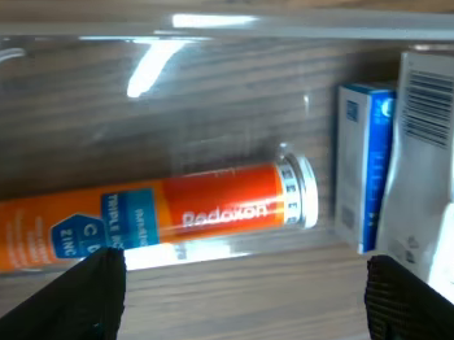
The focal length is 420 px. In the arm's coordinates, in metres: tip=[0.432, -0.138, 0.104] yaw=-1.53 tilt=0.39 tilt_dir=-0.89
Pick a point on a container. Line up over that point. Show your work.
Container: at (7, 99)
Where the gripper would land: (167, 143)
Gap right in the picture ≈ -0.065 m
Gap up in the picture ≈ 0.024 m
Picture right, in the arm's axes = (cos(yaw), sin(yaw)) = (cos(-1.53), sin(-1.53)) = (0.041, -0.999)
Picture up, in the arm's axes = (-sin(yaw), cos(yaw)) = (0.999, 0.041)
Move = gap right × picture right + gap up × picture up = -0.065 × (0.041, -0.999) + 0.024 × (0.999, 0.041) = (0.021, 0.066) m
Goal = tip + move = (0.432, -0.138) + (0.021, 0.066) = (0.453, -0.072) m
Distance to move = √(0.021² + 0.066²) = 0.069 m
Already lined up (within 0.02 m)? 0.069 ≥ 0.02, so no
